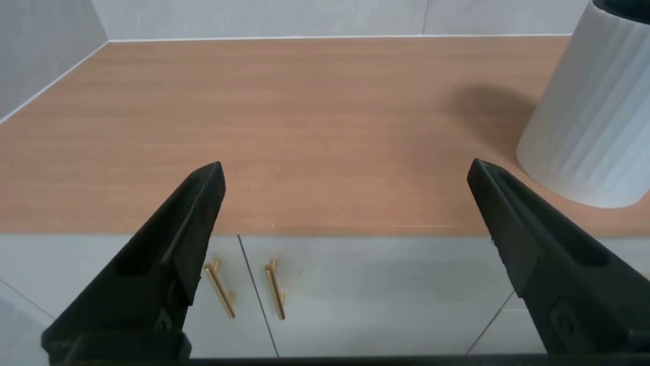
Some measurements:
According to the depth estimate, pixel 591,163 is 13.9 in from the camera.
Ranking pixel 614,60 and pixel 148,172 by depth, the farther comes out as pixel 148,172.
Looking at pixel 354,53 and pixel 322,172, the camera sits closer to pixel 322,172.
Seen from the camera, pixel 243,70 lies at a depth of 27.0 in.
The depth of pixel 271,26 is 31.6 in.
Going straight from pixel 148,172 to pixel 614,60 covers 21.4 in.
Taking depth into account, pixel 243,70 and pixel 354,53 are 9.9 in apart.
